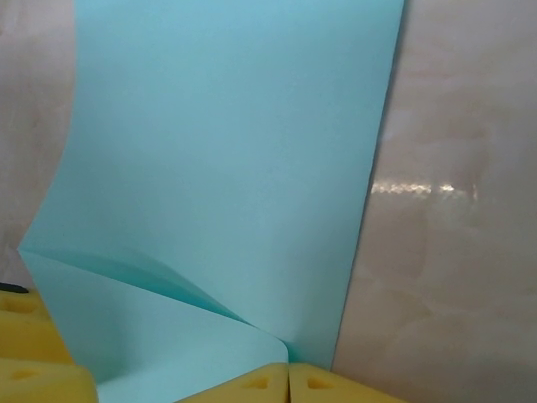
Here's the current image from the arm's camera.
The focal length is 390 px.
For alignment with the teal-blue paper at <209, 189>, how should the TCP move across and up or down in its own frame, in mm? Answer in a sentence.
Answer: Aligning the claw with the teal-blue paper at <209, 189> in the gripper's own frame takes 20 mm to the left and 40 mm up.
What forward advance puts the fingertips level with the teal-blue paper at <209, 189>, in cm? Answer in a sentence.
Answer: The axial distance from the jaws to the teal-blue paper at <209, 189> is 2.3 cm.
